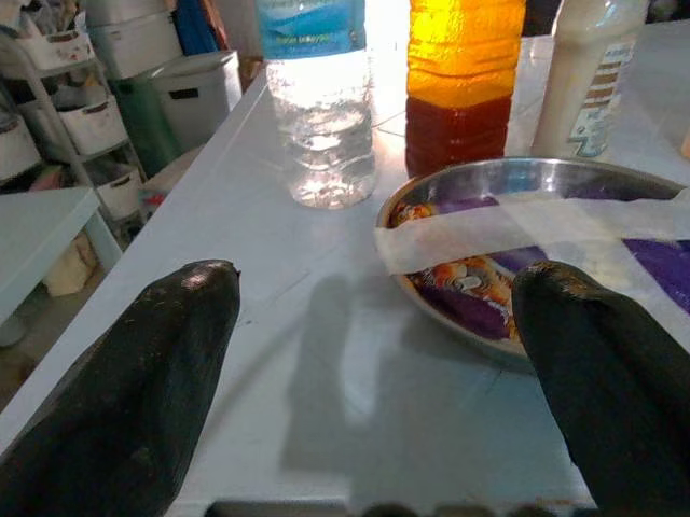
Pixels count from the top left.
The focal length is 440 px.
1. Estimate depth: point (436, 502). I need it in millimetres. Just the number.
134
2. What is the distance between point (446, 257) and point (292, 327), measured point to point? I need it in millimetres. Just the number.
79
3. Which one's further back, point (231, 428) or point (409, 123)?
point (409, 123)
